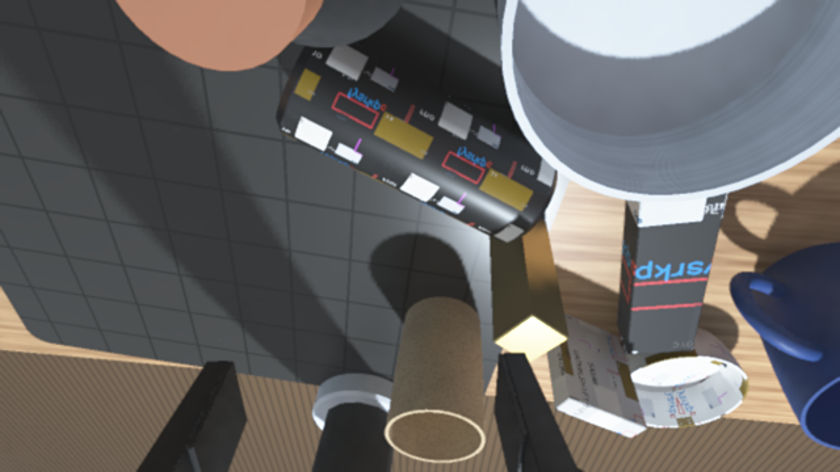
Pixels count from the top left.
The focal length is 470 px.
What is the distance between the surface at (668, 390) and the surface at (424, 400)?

22.5 centimeters.

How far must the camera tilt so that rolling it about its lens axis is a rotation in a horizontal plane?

39°.

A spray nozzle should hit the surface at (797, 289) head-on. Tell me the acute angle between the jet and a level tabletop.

8°.

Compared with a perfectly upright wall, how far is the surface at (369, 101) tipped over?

52°.

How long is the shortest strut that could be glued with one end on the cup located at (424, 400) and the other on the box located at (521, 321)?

6.2 centimeters.

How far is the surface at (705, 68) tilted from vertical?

90°.

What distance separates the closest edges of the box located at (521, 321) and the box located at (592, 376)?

6.6 centimeters.

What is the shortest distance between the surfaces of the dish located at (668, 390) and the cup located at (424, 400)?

10.1 centimeters.

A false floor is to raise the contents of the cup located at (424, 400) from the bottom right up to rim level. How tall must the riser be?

8.5 centimeters.

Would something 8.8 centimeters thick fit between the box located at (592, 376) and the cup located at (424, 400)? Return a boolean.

False

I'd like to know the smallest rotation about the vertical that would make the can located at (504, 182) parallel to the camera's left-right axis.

28°.

